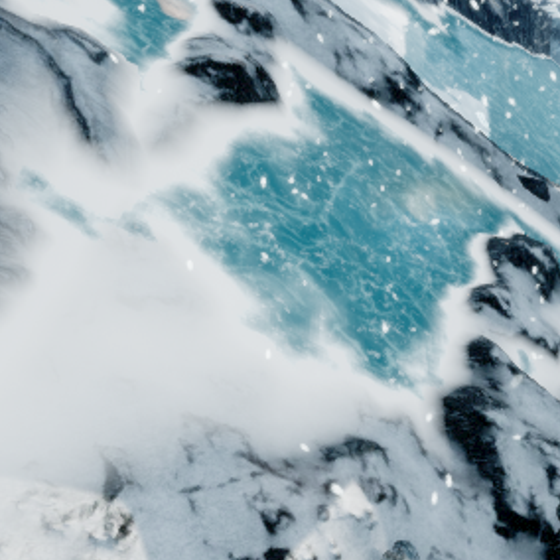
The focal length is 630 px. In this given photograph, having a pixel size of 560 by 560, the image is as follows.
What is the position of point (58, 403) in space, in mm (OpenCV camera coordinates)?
(-1270, 740, 3934)

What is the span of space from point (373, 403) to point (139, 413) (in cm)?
207

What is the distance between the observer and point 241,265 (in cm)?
597

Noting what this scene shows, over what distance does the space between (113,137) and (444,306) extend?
157 inches

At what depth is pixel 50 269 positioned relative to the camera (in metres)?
4.68

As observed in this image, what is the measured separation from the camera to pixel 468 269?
844 centimetres

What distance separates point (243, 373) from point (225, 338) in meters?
0.36

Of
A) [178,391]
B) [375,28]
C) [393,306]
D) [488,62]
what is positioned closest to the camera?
[178,391]

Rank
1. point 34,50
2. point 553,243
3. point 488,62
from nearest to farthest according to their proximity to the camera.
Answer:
1. point 34,50
2. point 553,243
3. point 488,62

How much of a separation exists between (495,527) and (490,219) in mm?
6402

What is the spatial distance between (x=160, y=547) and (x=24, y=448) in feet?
3.03

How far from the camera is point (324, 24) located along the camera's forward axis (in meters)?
10.3

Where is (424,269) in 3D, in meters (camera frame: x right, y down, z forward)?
(1.91, -0.13, 8.01)

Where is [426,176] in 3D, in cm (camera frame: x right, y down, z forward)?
(237, -163, 987)

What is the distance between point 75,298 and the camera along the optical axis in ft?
14.9

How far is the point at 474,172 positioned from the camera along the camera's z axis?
35.3 ft

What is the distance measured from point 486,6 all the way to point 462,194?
14.5 metres

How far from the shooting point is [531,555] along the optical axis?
4.74 metres

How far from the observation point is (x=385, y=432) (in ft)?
16.4

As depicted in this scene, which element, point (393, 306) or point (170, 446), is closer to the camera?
point (170, 446)

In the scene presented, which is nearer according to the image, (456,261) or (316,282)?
(316,282)

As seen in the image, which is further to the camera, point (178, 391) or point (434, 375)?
point (434, 375)

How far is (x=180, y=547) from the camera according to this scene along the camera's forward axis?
3.46 m
